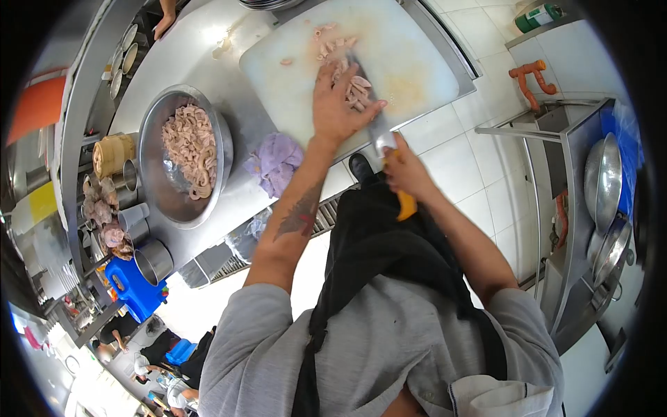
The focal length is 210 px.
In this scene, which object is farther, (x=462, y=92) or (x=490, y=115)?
(x=490, y=115)

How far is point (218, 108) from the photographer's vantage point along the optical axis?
0.461 meters

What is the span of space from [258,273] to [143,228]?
2.638 feet

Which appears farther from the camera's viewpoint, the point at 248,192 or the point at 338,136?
the point at 248,192

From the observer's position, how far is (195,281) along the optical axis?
4.504 feet

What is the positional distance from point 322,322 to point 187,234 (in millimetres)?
657

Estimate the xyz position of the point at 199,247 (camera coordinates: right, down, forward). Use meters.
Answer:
(-0.449, 0.108, 0.670)

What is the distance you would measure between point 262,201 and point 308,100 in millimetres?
275

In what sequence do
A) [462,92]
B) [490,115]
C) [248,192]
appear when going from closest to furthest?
[462,92] < [248,192] < [490,115]

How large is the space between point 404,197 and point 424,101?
0.208m

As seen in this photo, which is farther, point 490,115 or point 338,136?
point 490,115

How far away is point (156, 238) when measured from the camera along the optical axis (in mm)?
726

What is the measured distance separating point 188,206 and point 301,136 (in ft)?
1.363

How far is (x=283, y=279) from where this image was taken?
1.051 feet

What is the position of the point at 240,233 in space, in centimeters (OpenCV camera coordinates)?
(-44.4, 8.1, 106.0)

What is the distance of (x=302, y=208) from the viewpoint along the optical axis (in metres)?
0.368

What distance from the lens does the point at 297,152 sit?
1.458ft

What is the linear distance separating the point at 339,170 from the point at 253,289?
119.7 cm

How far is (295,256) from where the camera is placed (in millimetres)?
374

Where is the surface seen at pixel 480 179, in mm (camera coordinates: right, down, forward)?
(1076, -265, 1173)

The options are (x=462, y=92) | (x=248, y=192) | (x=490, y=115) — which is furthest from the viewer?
(x=490, y=115)

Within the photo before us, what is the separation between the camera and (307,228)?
0.374 meters

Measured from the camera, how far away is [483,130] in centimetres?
104.2
